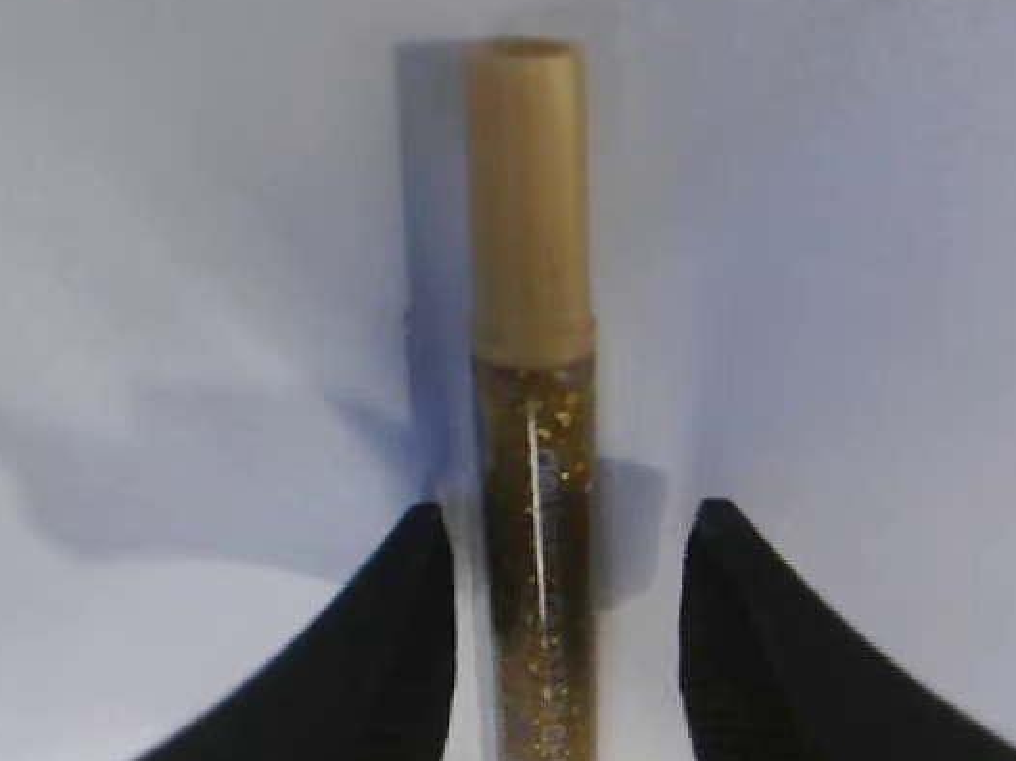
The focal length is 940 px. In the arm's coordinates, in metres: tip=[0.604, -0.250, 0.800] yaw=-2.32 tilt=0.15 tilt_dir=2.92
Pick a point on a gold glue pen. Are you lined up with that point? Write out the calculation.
Gold glue pen: pixel (524, 81)
Spot straight below the gripper: (564, 531)
Error right in the image ~ -0.004 m
Error up in the image ~ 0.059 m
Image right, in the arm's axes = (cos(yaw), sin(yaw)) = (cos(-2.32), sin(-2.32)) = (-0.681, -0.732)
Image up, in the arm's axes = (-sin(yaw), cos(yaw)) = (0.732, -0.681)
Move = error right * image right + error up * image up = -0.004 * (-0.681, -0.732) + 0.059 * (0.732, -0.681) = (0.046, -0.037) m
Goal = tip + move = (0.604, -0.250) + (0.046, -0.037) = (0.650, -0.287) m
Length of the move = sqrt(0.046**2 + (-0.037)**2) = 0.059 m
Lined up (within 0.02 m)? 0.059 >= 0.02, so no
